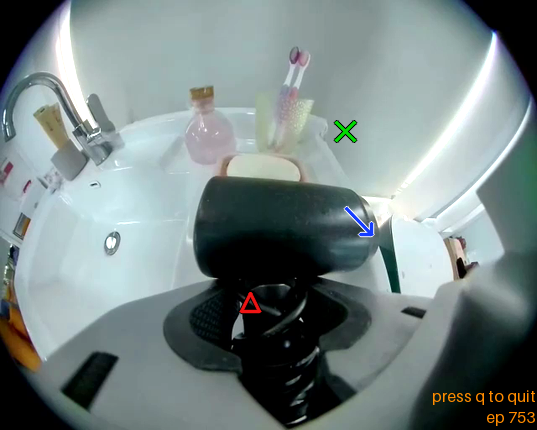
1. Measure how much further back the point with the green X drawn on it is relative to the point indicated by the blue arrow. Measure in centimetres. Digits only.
26.1
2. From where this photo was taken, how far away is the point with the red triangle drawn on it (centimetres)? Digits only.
8.3
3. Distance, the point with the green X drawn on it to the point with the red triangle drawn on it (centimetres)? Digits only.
51.5
